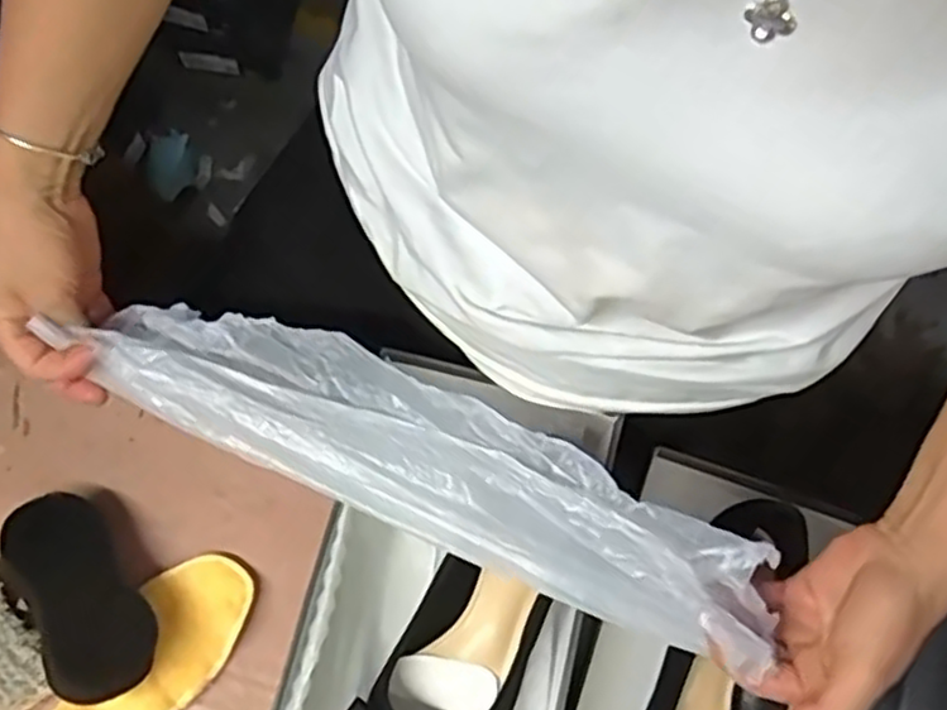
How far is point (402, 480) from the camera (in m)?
0.45
